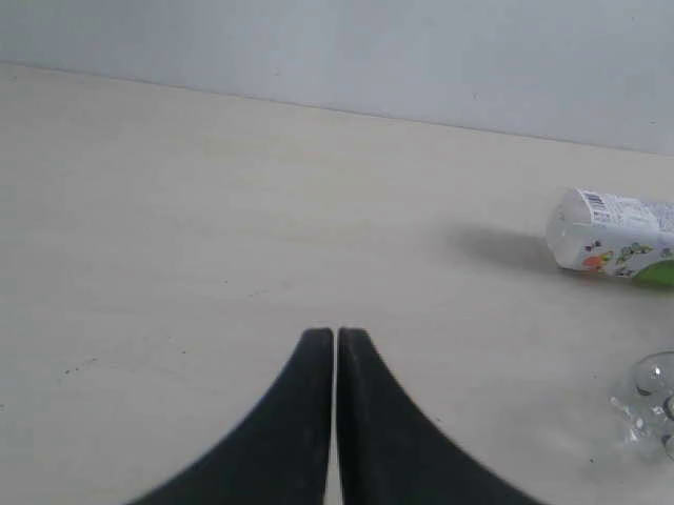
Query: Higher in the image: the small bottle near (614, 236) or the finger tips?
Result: the small bottle near (614, 236)
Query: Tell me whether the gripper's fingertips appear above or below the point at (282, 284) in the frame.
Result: below
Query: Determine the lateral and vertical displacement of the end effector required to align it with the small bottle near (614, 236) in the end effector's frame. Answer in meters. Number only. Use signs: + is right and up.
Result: [0.226, -0.083]
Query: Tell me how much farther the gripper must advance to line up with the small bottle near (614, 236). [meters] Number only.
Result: 0.297
